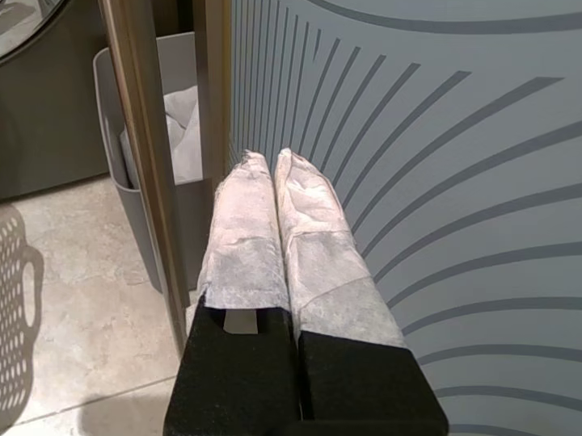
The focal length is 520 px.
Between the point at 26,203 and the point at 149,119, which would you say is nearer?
the point at 149,119

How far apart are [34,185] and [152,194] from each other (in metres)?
0.595

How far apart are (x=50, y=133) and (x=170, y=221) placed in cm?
49.9

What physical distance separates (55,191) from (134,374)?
1.181 ft

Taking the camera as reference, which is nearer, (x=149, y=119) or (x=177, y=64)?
(x=149, y=119)

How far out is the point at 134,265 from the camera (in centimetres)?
82.8

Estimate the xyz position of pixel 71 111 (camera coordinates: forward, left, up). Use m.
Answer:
(0.751, 0.333, 0.161)

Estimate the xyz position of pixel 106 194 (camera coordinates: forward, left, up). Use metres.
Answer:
(0.892, 0.327, 0.042)

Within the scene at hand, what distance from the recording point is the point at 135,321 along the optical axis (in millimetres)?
779

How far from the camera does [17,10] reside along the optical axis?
0.593 meters

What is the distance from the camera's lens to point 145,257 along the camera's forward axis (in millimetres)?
736

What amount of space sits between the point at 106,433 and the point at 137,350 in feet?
0.391

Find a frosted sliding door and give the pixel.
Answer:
(478,140)

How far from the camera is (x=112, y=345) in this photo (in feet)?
2.480

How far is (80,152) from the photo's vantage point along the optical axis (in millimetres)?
824

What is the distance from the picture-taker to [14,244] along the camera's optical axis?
32.24 inches

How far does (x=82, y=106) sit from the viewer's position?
2.475 ft
